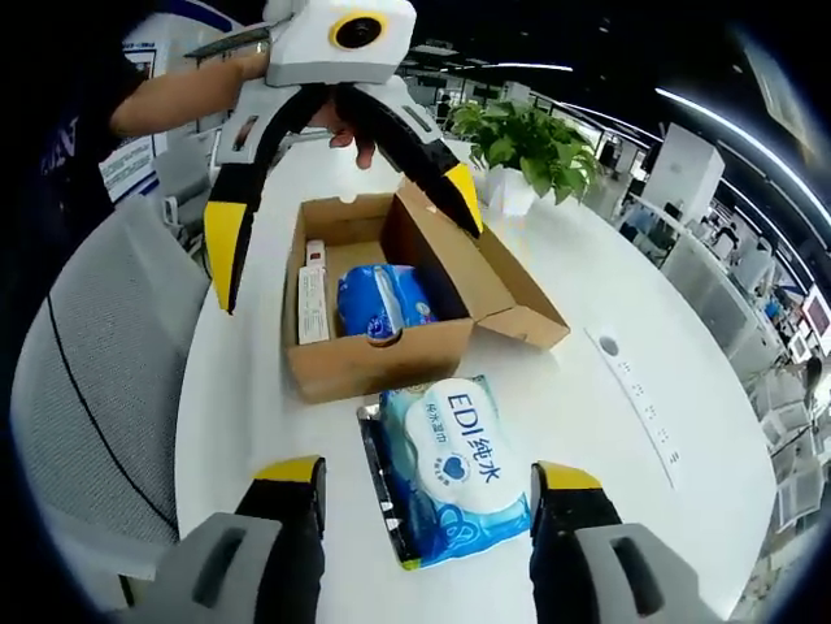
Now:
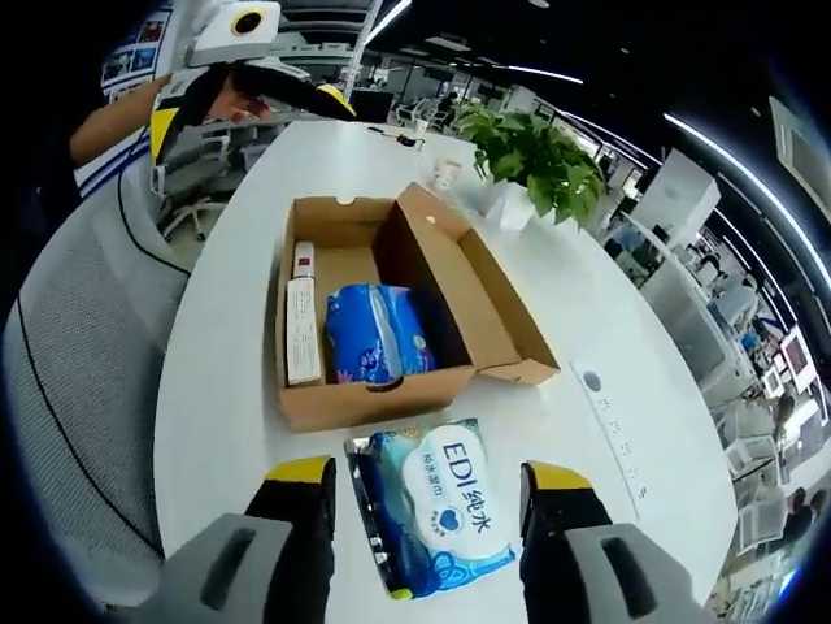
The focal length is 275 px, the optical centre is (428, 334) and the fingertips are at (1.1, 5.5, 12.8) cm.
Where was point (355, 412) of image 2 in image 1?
[363, 375]
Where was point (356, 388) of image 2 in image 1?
[357, 341]
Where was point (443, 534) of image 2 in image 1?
[447, 483]
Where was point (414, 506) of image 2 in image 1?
[418, 455]
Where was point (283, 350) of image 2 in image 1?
[295, 321]
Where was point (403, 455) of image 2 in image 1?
[406, 407]
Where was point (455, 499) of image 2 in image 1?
[460, 447]
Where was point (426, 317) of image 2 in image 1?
[429, 287]
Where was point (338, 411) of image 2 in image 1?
[346, 374]
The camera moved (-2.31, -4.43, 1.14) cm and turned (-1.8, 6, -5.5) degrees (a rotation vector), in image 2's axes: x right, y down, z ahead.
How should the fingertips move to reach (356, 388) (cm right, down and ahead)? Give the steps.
Match in image 1: (357, 341)
Lens distortion: small
Without the rotation = (357, 341) rotated by (1.8, -6, 5.5) degrees = (325, 324)
Shift in y = 324 − 388 = -64 px
Pixels from centre = 324 − 334 = -10 px
Depth = (focal length × move down − pixels from centre × move ahead) ÷ shift = (275 × (-4.43) − (-10) × 1.14) ÷ (-64) = (-1218.25 − (-11.4)) ÷ (-64) = -1206.85 ÷ (-64) = 18.9 cm
Right of the camera ≈ -5.2 cm
Down from the camera ≈ 3.8 cm
From the fingertips = (right, down, depth) − fingertips = (-5.2, 3.8, 18.9) − (1.1, 5.5, 12.8) = (-6.3, -1.7, 6.1) cm
Would closing now pinch that exact spot? no
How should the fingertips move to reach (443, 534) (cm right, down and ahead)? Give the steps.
Match in image 1: (447, 483)
Lens distortion: too large to triangulate
Depth ≈ 14.8 cm
Right of the camera ≈ 1.0 cm
Down from the camera ≈ 13.4 cm
From the fingertips = (right, down, depth) − fingertips = (1.0, 13.4, 14.8) − (1.1, 5.5, 12.8) = (-0.1, 7.9, 2.0) cm
Would closing now pinch that exact spot? no
